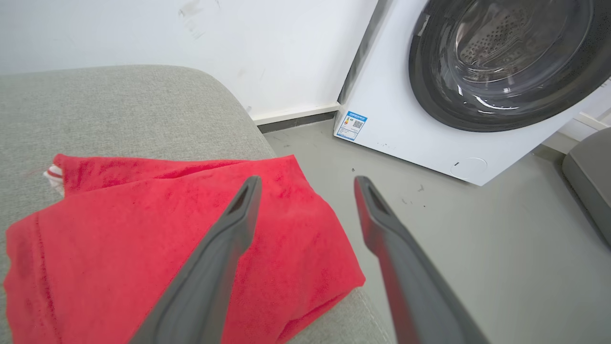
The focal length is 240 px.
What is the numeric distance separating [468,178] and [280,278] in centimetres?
106.0

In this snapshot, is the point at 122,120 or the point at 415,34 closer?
the point at 122,120

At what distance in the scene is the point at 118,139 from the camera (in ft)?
0.71

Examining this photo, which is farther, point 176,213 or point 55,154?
point 55,154

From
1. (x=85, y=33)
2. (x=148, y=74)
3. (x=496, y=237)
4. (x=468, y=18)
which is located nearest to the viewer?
(x=148, y=74)

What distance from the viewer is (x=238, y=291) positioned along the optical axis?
141 millimetres

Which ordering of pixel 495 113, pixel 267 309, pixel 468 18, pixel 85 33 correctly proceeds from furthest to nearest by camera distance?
pixel 495 113 → pixel 468 18 → pixel 85 33 → pixel 267 309

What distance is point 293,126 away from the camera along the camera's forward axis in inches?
35.76

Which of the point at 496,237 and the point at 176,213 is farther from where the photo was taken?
the point at 496,237

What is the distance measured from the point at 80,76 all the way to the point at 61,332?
297 millimetres

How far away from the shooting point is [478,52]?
608 mm

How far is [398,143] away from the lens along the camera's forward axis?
0.87m

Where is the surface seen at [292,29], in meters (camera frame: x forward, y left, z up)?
(0.601, 0.029, 0.362)

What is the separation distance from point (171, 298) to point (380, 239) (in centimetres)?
6.4

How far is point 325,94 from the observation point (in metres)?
0.86

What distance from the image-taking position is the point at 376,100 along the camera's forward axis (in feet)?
2.51

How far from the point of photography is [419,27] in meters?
0.57

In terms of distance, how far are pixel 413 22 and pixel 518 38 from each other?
256mm

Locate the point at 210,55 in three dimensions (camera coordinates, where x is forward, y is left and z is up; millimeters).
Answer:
(535, 216, 264)

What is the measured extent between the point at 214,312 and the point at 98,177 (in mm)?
157

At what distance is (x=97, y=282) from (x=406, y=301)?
0.486 ft

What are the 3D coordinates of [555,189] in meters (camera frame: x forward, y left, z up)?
(1.181, -1.347, -0.110)

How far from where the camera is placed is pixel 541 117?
66.4 centimetres
